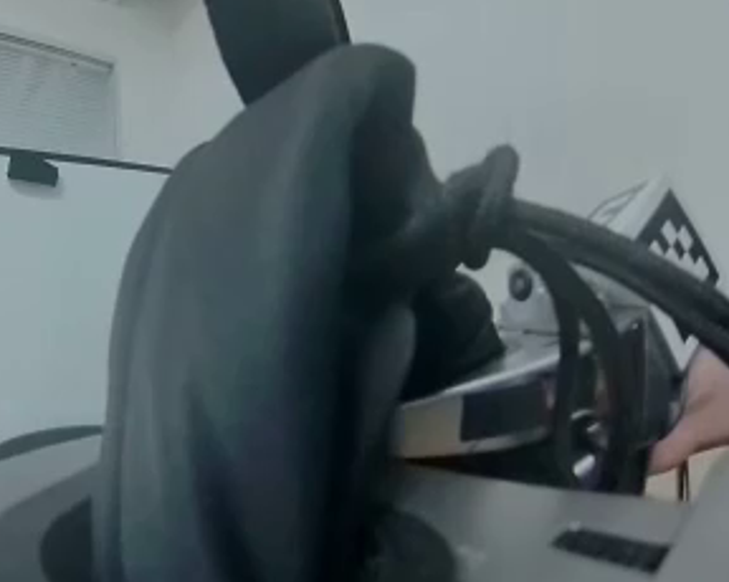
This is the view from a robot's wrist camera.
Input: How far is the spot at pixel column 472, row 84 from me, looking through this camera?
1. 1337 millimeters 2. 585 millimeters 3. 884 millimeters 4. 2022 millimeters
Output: 3. 884 millimeters
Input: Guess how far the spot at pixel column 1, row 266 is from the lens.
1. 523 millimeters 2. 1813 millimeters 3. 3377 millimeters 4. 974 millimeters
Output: 1. 523 millimeters
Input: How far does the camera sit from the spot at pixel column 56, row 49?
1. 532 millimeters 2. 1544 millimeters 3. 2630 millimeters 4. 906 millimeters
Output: 4. 906 millimeters
